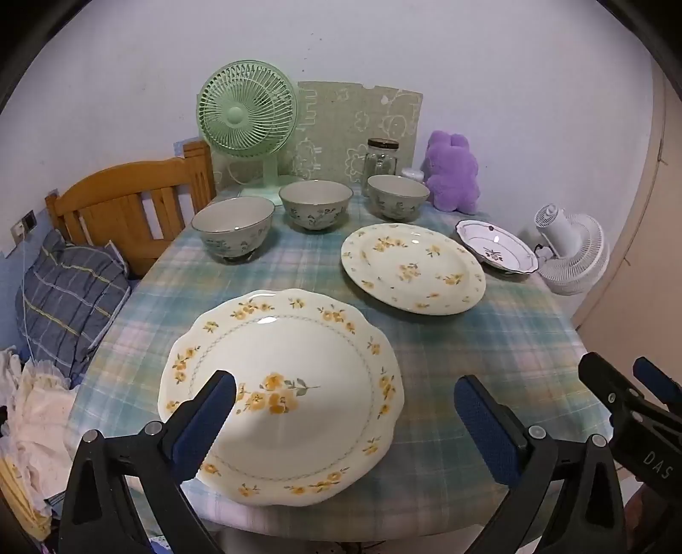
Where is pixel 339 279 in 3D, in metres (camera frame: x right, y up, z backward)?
(-0.005, 0.025, -0.358)

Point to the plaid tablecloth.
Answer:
(490, 341)

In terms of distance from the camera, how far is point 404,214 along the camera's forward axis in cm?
47.4

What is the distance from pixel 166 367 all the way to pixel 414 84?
742 mm

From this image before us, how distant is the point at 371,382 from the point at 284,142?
446 mm

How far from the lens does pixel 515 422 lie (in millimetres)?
66

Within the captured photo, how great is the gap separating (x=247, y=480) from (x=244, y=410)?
69 mm

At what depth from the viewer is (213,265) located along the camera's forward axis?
365mm

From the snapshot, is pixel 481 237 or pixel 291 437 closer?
pixel 291 437

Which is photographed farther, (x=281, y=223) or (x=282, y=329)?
(x=281, y=223)

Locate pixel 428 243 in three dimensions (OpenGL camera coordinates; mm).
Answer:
(138, 89, -406)

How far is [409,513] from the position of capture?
0.151 meters

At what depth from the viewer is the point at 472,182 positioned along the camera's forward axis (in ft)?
1.763

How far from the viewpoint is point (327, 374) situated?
24.1 cm

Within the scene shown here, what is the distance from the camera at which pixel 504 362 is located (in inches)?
10.44

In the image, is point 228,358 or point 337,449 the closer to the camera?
point 337,449

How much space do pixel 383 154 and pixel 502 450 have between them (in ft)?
1.897

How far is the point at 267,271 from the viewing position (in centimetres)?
36.2
